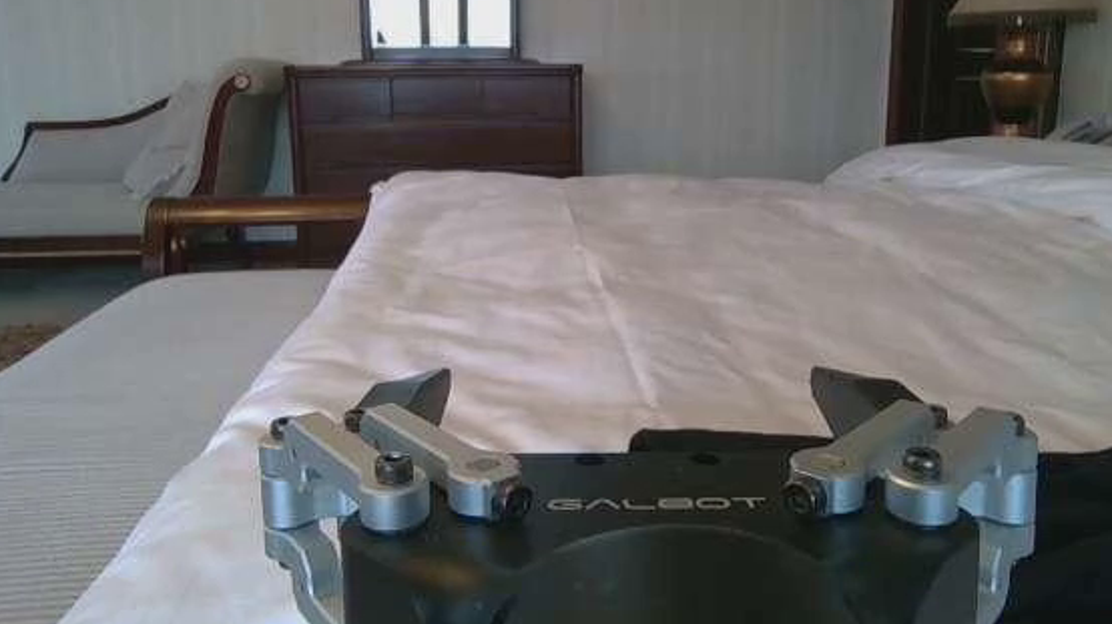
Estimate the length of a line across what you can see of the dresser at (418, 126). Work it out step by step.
Real span ≈ 112.4 cm
Edges: (291, 131), (580, 121)
Span in the image = √((580 − 291)² + (131 − 121)²) = 289 px
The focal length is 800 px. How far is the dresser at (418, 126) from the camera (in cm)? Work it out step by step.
Depth = focal length × real span / span in the image = 800 × 112.4 / 289 = 311.1 cm
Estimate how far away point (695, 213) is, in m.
1.225
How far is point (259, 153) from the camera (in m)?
3.226
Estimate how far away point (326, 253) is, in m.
3.131
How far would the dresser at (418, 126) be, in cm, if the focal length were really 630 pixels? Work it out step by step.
Depth = focal length × real span / span in the image = 630 × 112.4 / 289 = 245.0 cm
